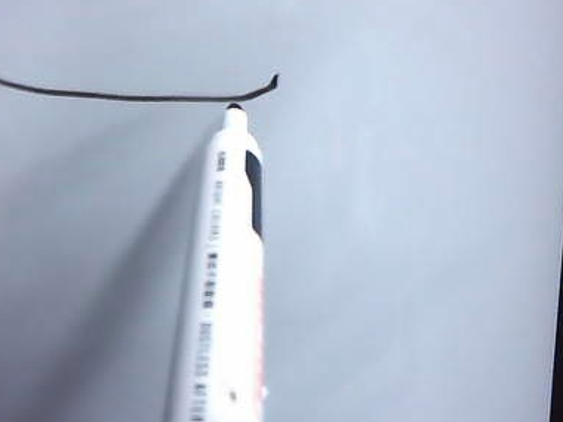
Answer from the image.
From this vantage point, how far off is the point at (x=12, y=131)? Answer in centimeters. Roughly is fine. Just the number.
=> 23
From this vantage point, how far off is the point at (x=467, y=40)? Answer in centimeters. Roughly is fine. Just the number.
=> 19
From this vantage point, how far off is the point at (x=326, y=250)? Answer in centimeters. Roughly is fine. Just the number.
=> 24
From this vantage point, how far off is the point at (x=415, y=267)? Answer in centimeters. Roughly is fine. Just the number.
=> 24
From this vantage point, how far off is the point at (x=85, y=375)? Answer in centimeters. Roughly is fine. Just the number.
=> 31
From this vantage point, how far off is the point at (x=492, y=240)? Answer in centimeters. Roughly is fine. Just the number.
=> 23
